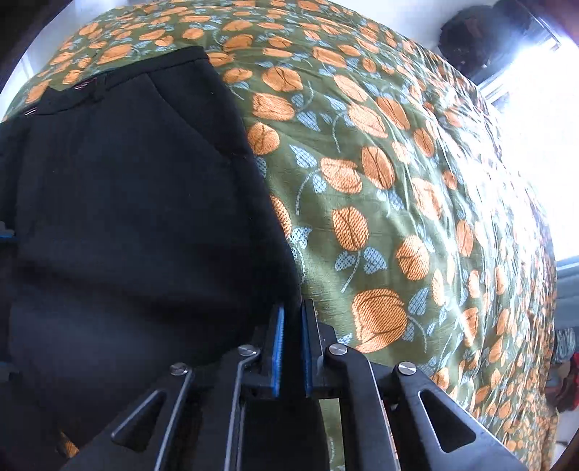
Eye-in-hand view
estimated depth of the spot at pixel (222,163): 12 cm.
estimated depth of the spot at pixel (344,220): 13 cm.
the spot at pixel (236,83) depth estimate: 14 cm.
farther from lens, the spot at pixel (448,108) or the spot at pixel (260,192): The spot at pixel (448,108).
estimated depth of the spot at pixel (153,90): 11 cm.
